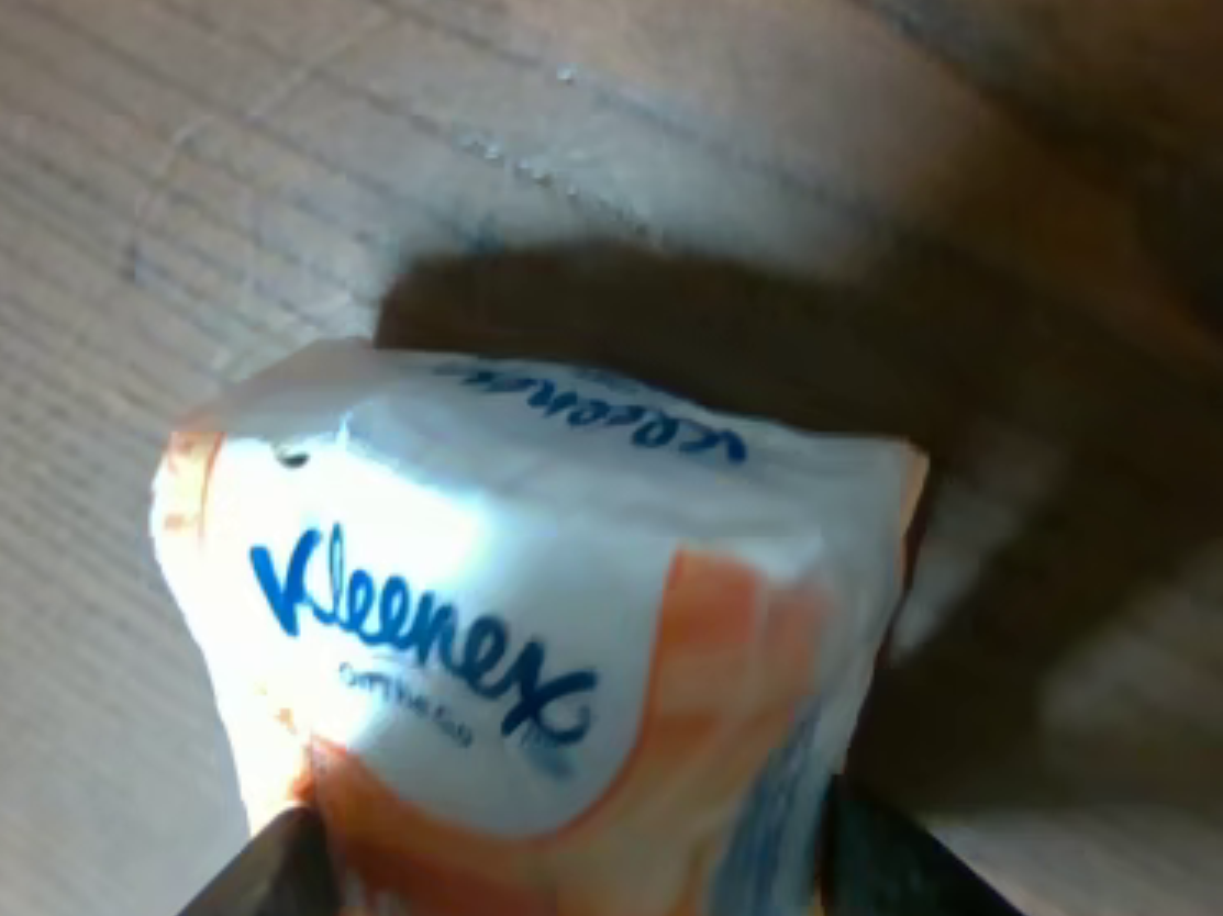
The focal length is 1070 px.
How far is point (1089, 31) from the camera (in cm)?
6.8
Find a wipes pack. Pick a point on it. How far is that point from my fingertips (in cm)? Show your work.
Where the fingertips would meet: pixel (545, 885), depth ≈ 9.5 cm
Wipes pack: pixel (532, 574), depth ≈ 6.9 cm
Forward = object depth - fingertip depth = 6.9 - 9.5 = -2.6 cm
Right of the fingertips ≈ -0.1 cm
Down from the fingertips ≈ -3.0 cm
Total distance = sqrt(forward^2 + right^2 + down^2) = sqrt((-2.6)^2 + (-0.1)^2 + (-3.0)^2) = 4.0 cm
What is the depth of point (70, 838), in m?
0.149
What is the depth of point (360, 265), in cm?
9.5
